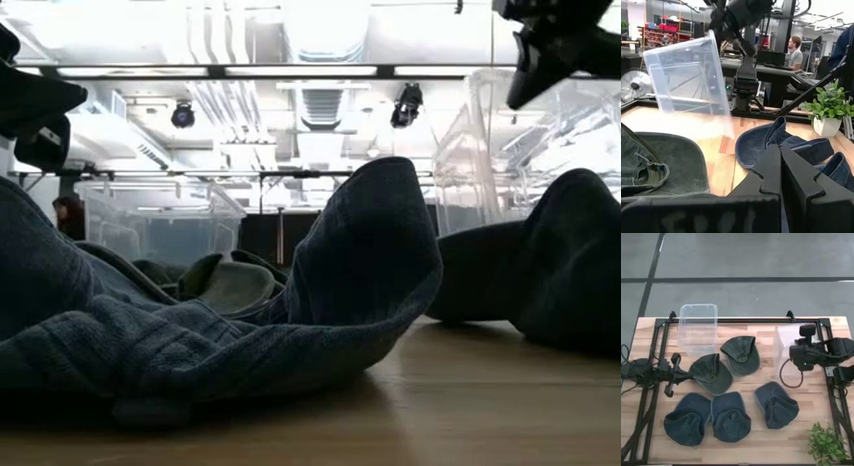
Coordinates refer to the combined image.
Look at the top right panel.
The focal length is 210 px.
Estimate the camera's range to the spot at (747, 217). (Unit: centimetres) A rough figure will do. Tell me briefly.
About 4 cm.
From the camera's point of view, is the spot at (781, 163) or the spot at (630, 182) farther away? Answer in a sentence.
The spot at (630, 182) is further.
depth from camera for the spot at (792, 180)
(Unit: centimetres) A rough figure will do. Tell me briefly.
About 7 cm.
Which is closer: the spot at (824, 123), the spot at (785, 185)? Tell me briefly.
Looks like the spot at (785, 185).
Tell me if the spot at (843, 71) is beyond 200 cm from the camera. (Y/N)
N
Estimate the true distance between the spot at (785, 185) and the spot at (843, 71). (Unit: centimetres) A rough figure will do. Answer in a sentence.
They're about 82 cm apart.
